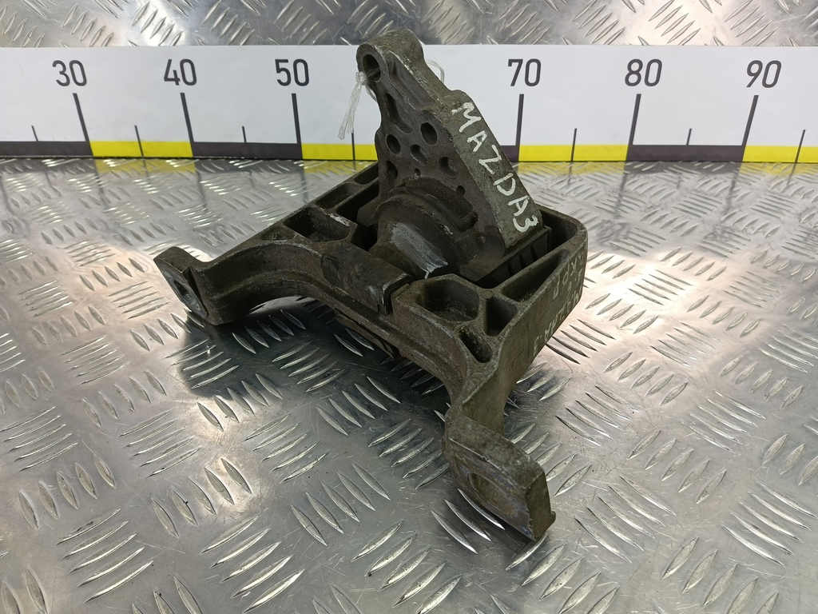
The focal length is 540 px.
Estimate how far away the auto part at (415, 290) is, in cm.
27.2
